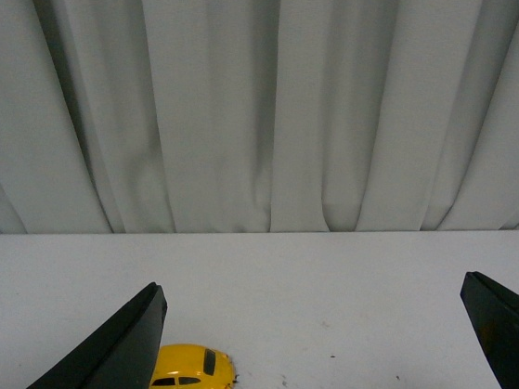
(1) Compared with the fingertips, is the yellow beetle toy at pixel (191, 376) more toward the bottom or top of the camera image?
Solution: bottom
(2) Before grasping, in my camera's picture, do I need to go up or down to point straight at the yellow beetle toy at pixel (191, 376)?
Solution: down
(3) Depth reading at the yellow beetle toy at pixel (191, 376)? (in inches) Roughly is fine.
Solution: ~13 in
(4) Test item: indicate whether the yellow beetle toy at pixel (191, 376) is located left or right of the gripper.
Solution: left
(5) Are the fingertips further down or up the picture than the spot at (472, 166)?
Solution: down
